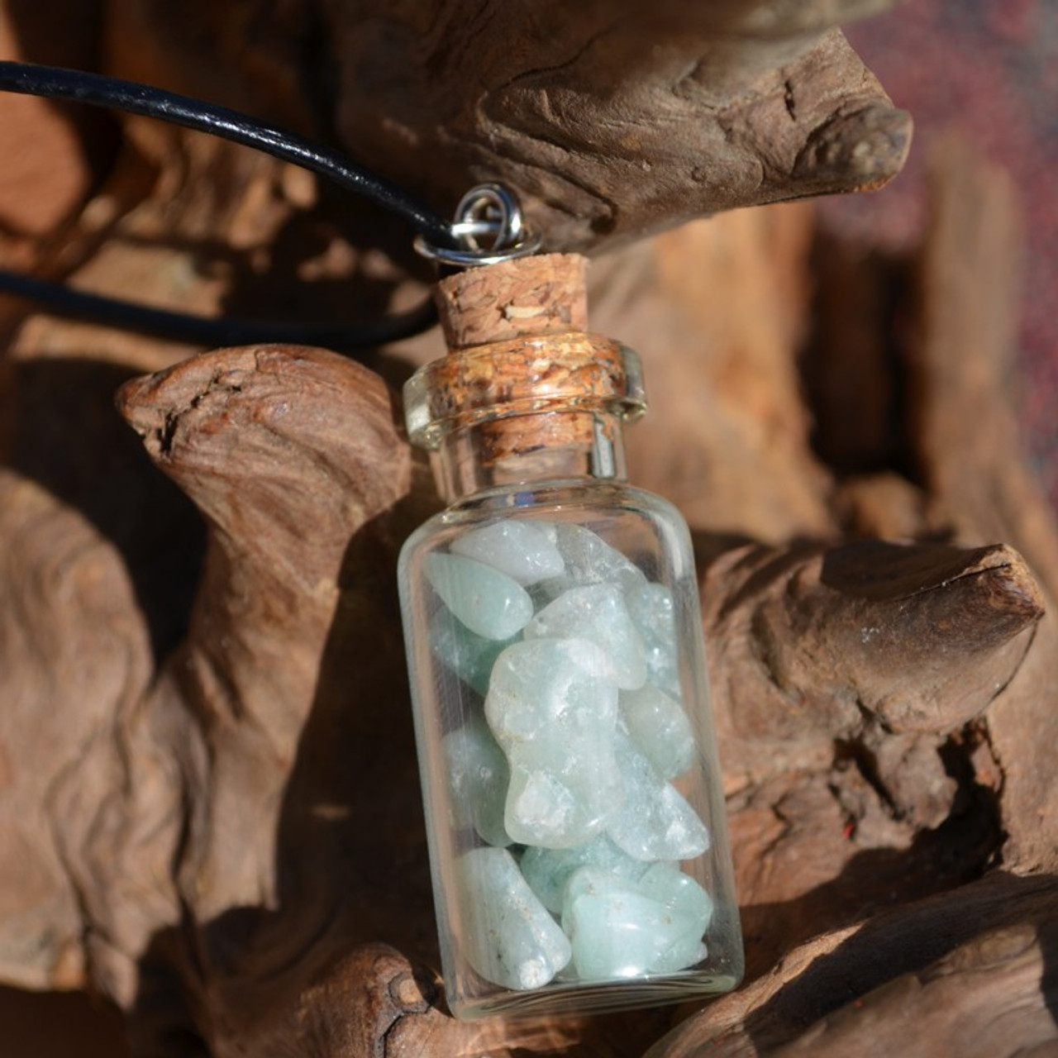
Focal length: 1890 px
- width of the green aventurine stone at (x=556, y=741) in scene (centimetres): 0.6
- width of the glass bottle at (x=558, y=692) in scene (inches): 0.6
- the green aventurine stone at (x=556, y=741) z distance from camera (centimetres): 9.6
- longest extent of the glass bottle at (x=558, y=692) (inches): 1.4
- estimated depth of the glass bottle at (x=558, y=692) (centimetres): 9.5
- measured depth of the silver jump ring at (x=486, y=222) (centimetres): 10.6
